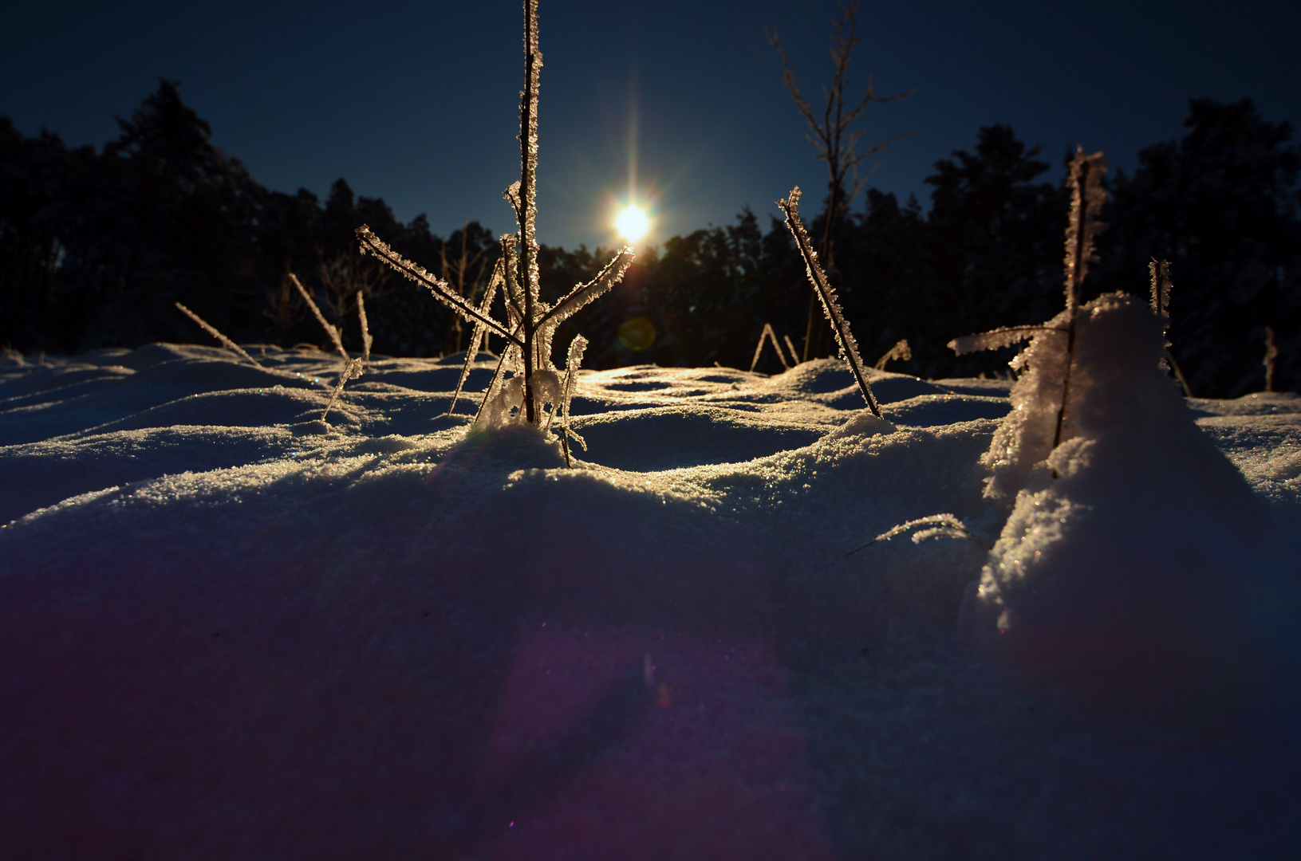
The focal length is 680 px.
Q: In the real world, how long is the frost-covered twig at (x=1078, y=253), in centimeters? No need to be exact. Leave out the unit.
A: 17
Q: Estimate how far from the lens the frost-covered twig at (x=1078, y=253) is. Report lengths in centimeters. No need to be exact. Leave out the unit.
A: 39
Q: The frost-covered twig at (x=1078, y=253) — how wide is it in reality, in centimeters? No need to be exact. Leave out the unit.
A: 2
